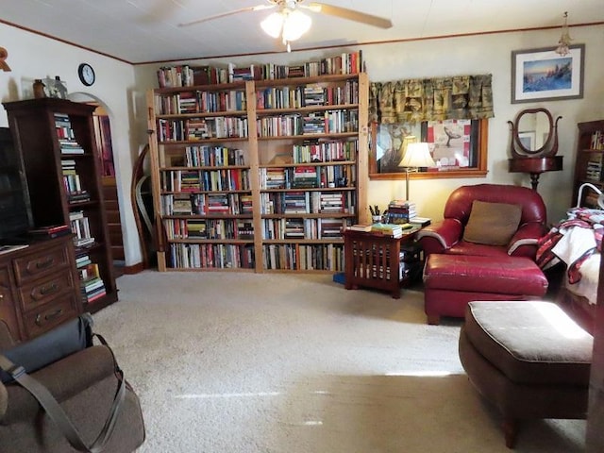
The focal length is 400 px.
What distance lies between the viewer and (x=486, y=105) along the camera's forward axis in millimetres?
3871

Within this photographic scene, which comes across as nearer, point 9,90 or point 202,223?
point 9,90

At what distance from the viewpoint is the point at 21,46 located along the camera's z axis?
3193 millimetres

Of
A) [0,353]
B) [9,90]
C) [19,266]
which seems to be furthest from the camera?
[9,90]

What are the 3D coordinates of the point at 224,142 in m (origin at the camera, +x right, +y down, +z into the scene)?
(-0.88, -0.95, 4.53)

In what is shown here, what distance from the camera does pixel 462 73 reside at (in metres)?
3.96

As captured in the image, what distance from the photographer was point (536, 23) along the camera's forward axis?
142 inches

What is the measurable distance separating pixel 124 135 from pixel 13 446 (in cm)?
388

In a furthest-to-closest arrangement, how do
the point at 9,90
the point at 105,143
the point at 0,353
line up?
the point at 105,143, the point at 9,90, the point at 0,353

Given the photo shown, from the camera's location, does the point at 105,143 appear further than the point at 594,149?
Yes

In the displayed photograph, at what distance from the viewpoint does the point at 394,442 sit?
67.6 inches

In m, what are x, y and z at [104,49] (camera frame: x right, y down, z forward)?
(-1.95, -1.75, 3.95)

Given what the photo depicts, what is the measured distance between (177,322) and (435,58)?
3.45 meters

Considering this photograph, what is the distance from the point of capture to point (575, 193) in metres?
3.73

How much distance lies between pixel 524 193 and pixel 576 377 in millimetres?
2378

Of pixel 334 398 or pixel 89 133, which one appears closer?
pixel 334 398

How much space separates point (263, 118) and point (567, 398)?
3.56m

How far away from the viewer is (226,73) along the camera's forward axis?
4.23m

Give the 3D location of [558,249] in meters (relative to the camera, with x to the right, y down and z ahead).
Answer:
(1.75, 0.16, 2.73)

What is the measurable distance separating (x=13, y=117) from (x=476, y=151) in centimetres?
409

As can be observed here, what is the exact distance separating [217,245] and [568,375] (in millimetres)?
3575

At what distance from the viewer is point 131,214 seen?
14.9ft

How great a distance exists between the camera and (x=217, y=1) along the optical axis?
112 inches
